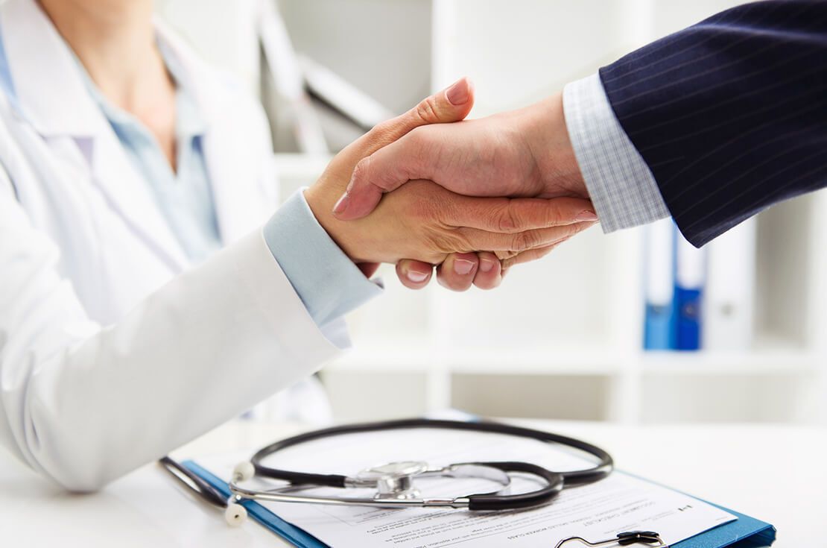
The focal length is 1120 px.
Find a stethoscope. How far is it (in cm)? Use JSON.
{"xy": [399, 475], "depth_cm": 69.3}
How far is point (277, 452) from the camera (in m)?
0.789
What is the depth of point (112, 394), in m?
0.725
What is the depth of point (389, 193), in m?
0.765
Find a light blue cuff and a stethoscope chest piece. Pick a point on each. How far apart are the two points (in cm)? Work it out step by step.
Light blue cuff: pixel (609, 159), depth ≈ 67.0 cm
Stethoscope chest piece: pixel (393, 479), depth ≈ 69.1 cm
Gap in the image plane ≈ 23.4 cm
Depth gap = 69.1 - 67.0 = 2.1 cm
Distance = sqrt(gap in the image plane^2 + depth gap^2) = sqrt(23.4^2 + 2.1^2) = 23.5 cm
